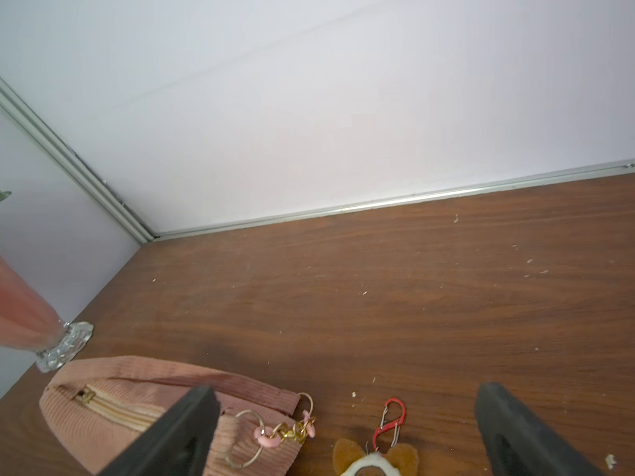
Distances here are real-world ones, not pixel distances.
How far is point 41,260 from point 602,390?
969mm

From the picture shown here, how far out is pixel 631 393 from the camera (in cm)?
20.3

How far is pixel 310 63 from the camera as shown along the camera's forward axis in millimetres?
398

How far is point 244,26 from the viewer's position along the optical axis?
1.296 feet

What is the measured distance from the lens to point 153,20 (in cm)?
43.1

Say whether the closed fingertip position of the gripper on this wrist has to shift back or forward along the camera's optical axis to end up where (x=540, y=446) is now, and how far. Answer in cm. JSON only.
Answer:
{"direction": "back", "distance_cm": 3.9}

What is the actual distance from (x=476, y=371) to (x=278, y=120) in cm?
45.3

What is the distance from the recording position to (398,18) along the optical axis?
0.336 meters

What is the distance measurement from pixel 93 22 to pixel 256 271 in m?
0.471

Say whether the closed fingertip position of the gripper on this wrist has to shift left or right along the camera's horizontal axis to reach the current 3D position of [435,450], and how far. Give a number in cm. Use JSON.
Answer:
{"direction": "right", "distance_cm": 10.3}

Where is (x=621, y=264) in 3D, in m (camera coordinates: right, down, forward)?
(0.349, 0.028, 0.275)

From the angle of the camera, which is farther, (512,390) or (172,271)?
(172,271)

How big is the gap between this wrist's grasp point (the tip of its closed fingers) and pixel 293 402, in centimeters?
27.8

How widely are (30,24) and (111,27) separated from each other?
16.7 cm

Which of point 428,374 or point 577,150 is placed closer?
point 428,374

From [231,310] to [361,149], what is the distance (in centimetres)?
36.5

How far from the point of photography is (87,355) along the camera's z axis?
579 millimetres

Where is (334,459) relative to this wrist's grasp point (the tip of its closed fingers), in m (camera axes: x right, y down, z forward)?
(0.008, 0.147, 0.159)

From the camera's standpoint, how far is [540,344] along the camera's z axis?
25.9 centimetres

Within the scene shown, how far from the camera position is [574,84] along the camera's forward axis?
0.327 m

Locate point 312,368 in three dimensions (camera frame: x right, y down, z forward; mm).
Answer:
(-4, 167, 365)

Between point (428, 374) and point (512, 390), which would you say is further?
point (428, 374)

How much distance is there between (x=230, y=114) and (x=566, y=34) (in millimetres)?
501

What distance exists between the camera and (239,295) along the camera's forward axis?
0.536 meters

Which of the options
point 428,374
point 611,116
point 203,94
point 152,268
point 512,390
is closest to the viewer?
point 512,390

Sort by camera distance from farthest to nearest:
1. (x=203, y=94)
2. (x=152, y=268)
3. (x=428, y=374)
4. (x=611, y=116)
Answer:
(x=152, y=268), (x=203, y=94), (x=611, y=116), (x=428, y=374)

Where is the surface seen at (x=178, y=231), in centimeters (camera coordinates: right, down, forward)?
(-39.0, -1.6, 79.3)
